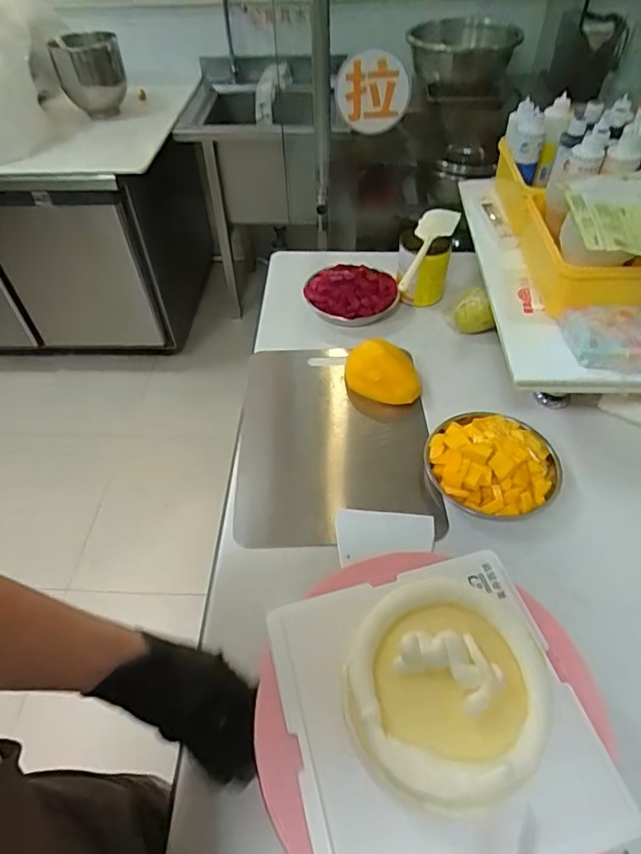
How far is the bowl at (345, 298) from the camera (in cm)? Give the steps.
Edges: (303, 291), (400, 297)
Physical size ≈ 19.1 cm
Size in the image = sqrt((400 - 303)^2 + (297 - 291)^2) = 97 px
Focal length ≈ 520 px
Depth = focal length * physical size / size in the image = 520 * 19.1 / 97 = 102.4 cm
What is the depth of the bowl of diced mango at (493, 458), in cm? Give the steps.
Edges: (425, 465), (561, 465)
Physical size ≈ 19.4 cm
Size in the image = 561 - 425 = 136 px
Depth = focal length * physical size / size in the image = 520 * 19.4 / 136 = 74.2 cm
